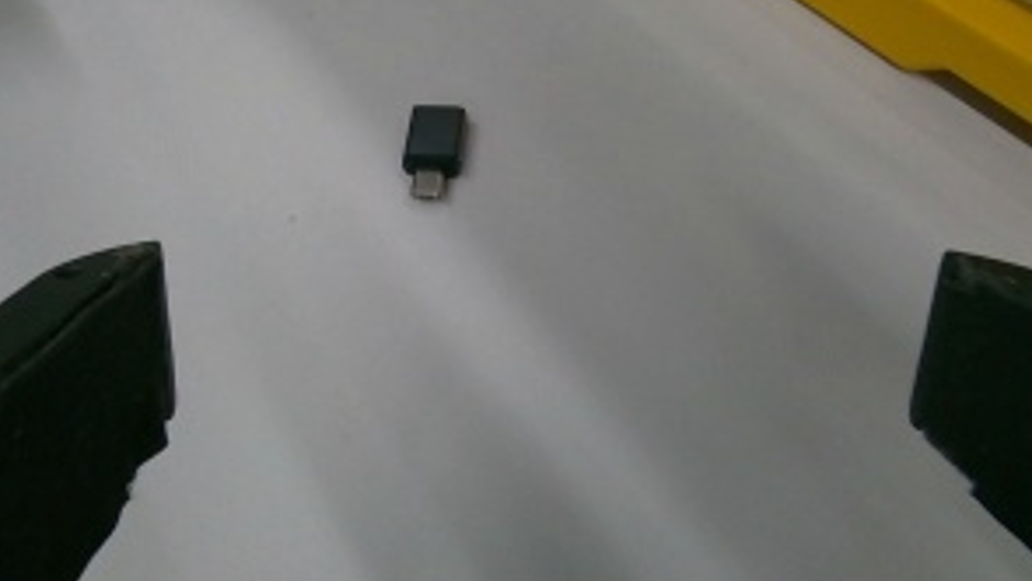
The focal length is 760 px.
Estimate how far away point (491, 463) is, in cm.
16.0
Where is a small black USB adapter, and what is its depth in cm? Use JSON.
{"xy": [435, 124], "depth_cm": 19.9}
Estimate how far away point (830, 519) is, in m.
0.149
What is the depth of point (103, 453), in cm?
7.2
